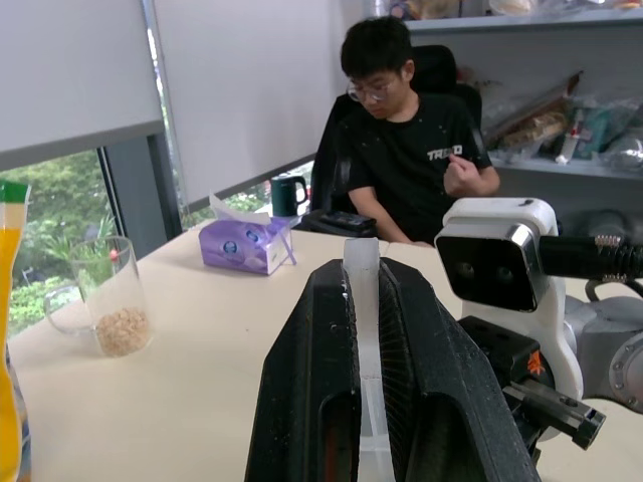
For this image, determine the depth of the point at x=121, y=364. (Unit: metres) Use a full sentence.
In this image, the depth of the point at x=121, y=364 is roughly 0.423 m.
Need the closer of the point at x=374, y=143 and the point at x=162, y=250 to the camera. Use a full sentence.
When the point at x=374, y=143 and the point at x=162, y=250 are compared by distance to the camera, the closer is the point at x=162, y=250.
Along the viewing direction, how far away is the point at x=364, y=105, in metres? Use a full sentence.
The point at x=364, y=105 sits 1.055 m from the camera.
